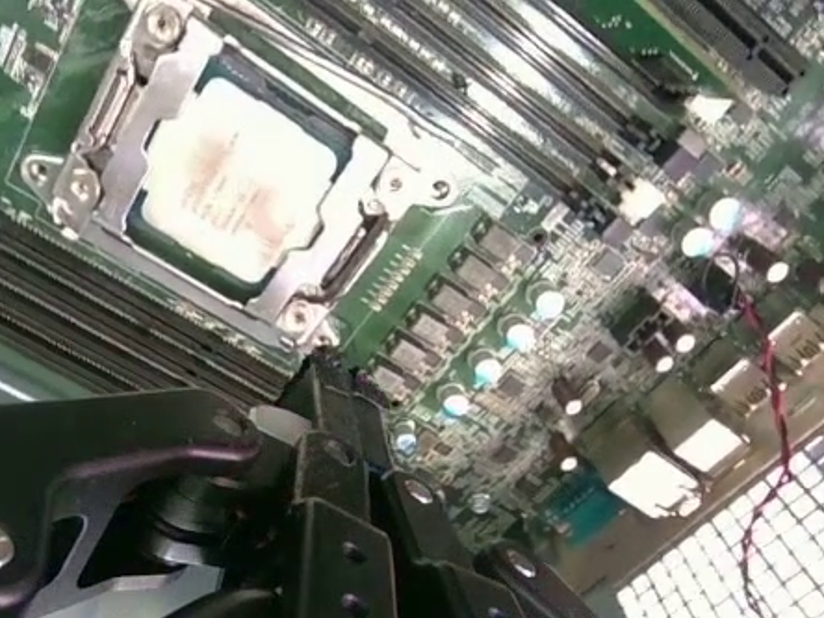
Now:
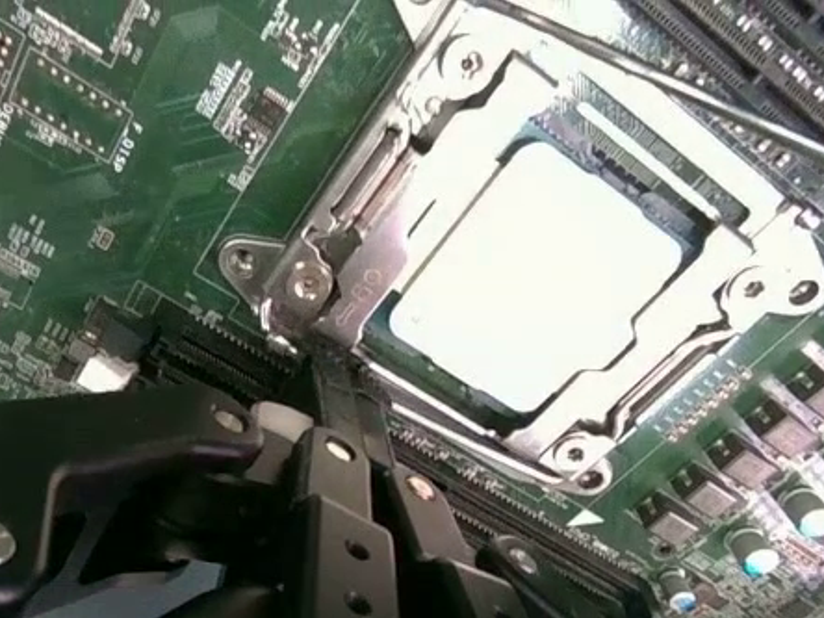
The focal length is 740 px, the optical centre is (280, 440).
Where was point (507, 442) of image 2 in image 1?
[248, 310]
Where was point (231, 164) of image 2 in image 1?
[20, 99]
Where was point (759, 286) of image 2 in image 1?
[399, 182]
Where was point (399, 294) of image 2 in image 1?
[146, 191]
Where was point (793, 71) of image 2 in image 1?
[391, 28]
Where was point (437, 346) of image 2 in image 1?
[179, 231]
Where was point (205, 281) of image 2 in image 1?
[14, 188]
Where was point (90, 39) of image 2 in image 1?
out of view
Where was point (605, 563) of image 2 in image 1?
hidden
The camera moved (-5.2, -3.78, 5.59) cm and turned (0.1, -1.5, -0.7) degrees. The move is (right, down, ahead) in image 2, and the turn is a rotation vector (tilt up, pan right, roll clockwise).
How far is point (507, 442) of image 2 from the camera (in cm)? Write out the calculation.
In image 1: (248, 310)
Lens distortion: small
Corrected for the turn = (248, 310) rotated by (-0.1, 1.5, 0.7) degrees = (269, 311)
Parallax in x = 269 - 507 = -238 px
Pixels from centre = 269 - 280 = -11 px
Depth = (focal length * move right - pixels from centre * move ahead) / parallax = (740 * (-5.2) - (-11) * 5.59) / (-238) = (-3848 - (-61.49)) / (-238) = -3786.51 / (-238) = 15.9 cm
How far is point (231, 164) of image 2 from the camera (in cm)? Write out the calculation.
In image 1: (20, 99)
Lens distortion: small
Corrected for the turn = (20, 99) rotated by (-0.1, 1.5, 0.7) degrees = (46, 101)
Parallax in x = 46 - 231 = -185 px
Pixels from centre = 46 - 280 = -234 px
Depth = (focal length * move right - pixels from centre * move ahead) / parallax = (740 * (-5.2) - (-234) * 5.59) / (-185) = (-3848 - (-1308.06)) / (-185) = -2539.94 / (-185) = 13.7 cm
